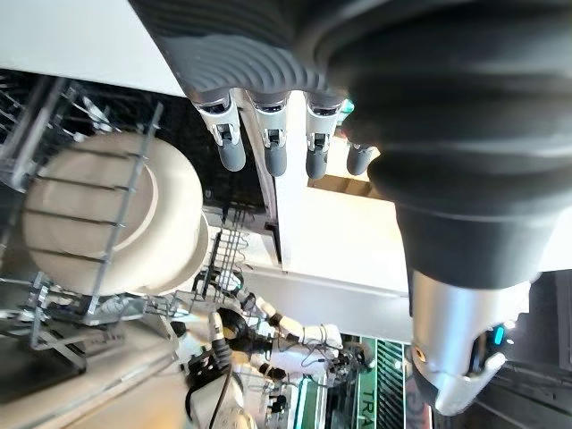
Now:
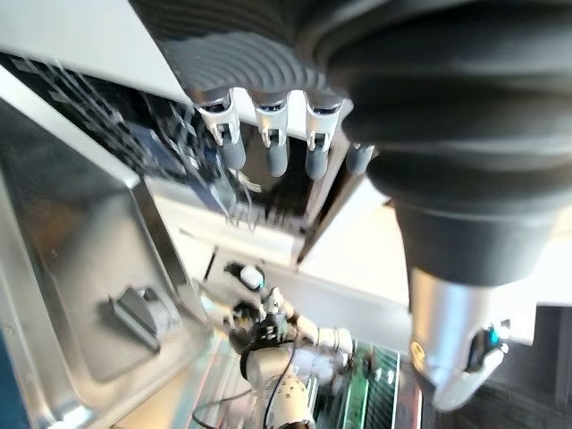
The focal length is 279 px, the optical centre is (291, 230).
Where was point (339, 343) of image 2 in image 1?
[326, 340]
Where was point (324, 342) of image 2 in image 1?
[311, 341]
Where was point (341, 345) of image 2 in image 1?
[330, 342]
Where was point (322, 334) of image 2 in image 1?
[307, 333]
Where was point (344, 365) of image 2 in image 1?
[335, 362]
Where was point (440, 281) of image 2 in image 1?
on the gripper
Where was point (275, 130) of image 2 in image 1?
on the gripper
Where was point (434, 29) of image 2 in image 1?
on the gripper
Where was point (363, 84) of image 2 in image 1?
on the gripper
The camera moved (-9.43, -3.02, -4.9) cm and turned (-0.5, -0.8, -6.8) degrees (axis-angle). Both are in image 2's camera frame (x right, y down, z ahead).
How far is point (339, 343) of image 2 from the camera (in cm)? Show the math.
Match in image 1: (326, 340)
Lens distortion: small
Without the rotation = (326, 340) rotated by (0.5, 0.8, 6.8) degrees = (317, 341)
Disparity in x = 317 - 339 = -22 px
Pixels from centre = 317 - 291 = 26 px
Depth = (focal length * move right - pixels from centre * move ahead) / disparity = (279 * (-9.43) - 26 * (-4.9)) / (-22) = (-2630.97 - (-127.4)) / (-22) = -2503.57 / (-22) = 113.8 cm
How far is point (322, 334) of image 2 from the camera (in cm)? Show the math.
Match in image 1: (307, 333)
Lens distortion: small
Without the rotation = (307, 333) rotated by (0.5, 0.8, 6.8) degrees = (299, 332)
Disparity in x = 299 - 322 = -23 px
Pixels from centre = 299 - 291 = 8 px
Depth = (focal length * move right - pixels from centre * move ahead) / disparity = (279 * (-9.43) - 8 * (-4.9)) / (-23) = (-2630.97 - (-39.2)) / (-23) = -2591.77 / (-23) = 112.7 cm
